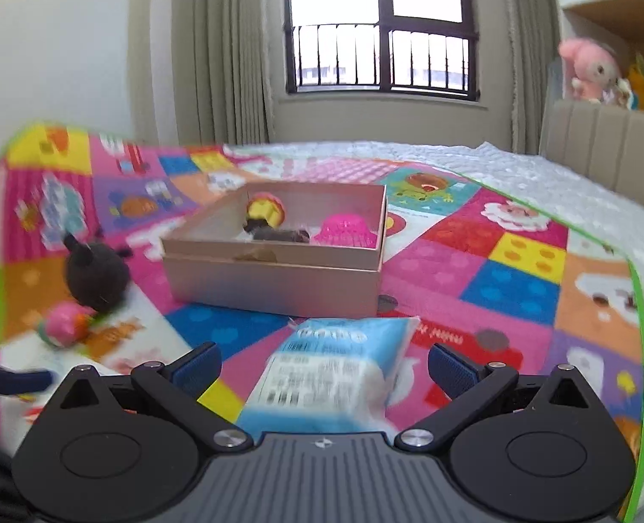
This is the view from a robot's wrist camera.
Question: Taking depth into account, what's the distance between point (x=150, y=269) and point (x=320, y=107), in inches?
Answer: 78.8 inches or so.

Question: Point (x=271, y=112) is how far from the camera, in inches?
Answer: 77.0 inches from the camera.

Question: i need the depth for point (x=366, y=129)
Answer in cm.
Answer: I'd estimate 207.7 centimeters.

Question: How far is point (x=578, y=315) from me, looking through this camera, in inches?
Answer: The camera is 9.0 inches from point (x=578, y=315).

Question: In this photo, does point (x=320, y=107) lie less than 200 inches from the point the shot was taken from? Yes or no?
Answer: Yes.

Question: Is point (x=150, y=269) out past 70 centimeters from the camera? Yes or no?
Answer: No.

